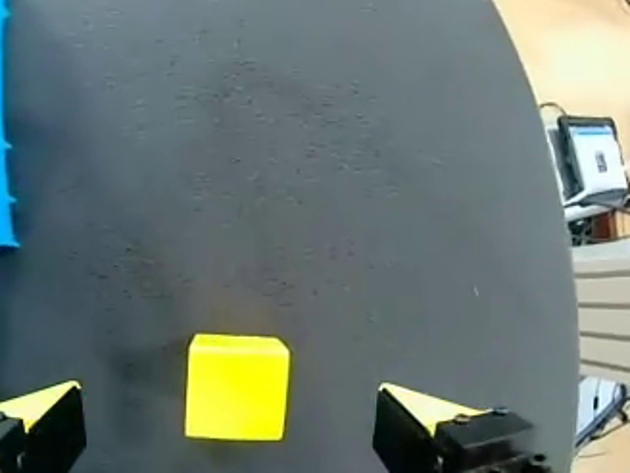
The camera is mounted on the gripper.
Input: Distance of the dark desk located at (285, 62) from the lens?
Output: Around 16.1 cm.
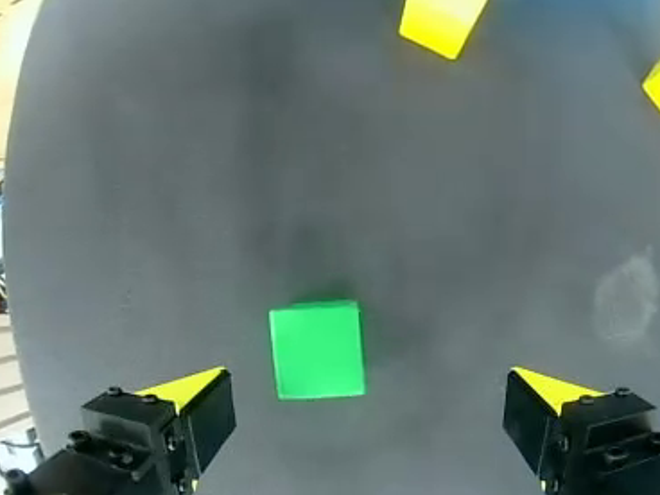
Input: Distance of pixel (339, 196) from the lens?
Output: Around 15.1 cm.
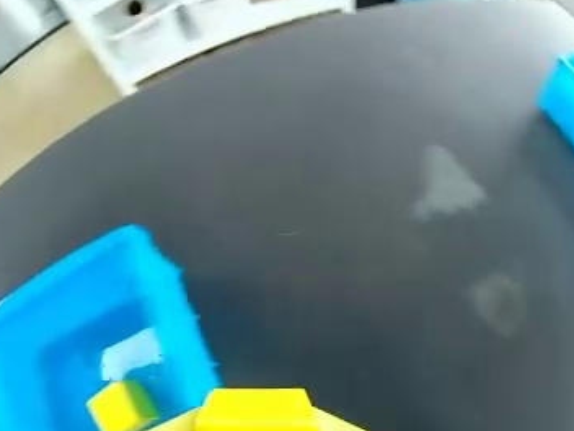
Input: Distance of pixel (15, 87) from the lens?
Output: Around 181.6 cm.
